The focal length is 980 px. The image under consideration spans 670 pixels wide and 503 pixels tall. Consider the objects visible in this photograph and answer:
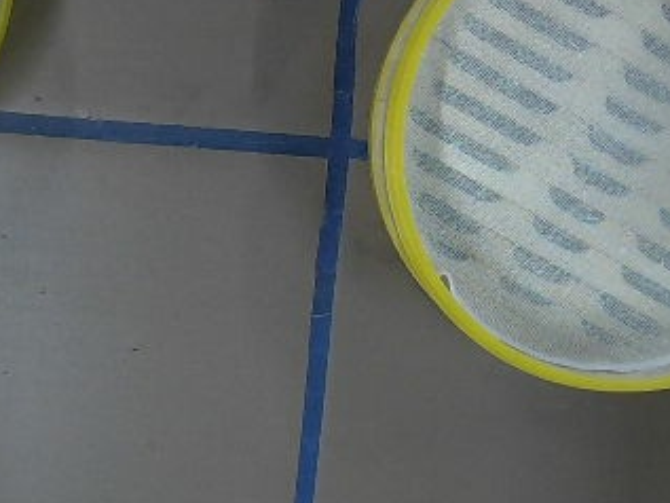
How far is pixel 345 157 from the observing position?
1.585 ft

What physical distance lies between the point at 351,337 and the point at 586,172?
0.453 feet

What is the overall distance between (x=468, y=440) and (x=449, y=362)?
44mm

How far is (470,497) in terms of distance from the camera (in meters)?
0.52

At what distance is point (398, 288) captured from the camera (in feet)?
1.63

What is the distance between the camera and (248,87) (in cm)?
47.3

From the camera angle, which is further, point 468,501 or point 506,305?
point 468,501

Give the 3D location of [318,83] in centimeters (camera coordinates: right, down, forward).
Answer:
(-0.8, -8.1, 47.5)

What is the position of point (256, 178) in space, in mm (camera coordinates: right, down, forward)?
(-38, -36, 482)

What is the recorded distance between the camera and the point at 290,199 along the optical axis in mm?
485

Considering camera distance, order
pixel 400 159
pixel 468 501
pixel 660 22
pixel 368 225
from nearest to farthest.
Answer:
pixel 400 159 < pixel 660 22 < pixel 368 225 < pixel 468 501

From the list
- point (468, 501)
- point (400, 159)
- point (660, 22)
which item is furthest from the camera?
point (468, 501)

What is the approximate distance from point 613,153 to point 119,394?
268mm

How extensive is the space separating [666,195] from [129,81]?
0.26 m

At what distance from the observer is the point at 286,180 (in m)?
0.48

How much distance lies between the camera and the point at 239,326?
49.5 centimetres

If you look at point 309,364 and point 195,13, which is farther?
point 309,364

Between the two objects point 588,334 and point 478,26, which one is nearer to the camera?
point 478,26

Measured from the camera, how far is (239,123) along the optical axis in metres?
0.48

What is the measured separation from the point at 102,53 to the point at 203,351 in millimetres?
155

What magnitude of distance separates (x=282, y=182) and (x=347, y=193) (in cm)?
3.3

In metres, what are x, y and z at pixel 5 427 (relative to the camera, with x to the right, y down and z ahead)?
(-0.171, 0.091, 0.496)

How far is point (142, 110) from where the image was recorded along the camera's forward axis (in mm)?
471
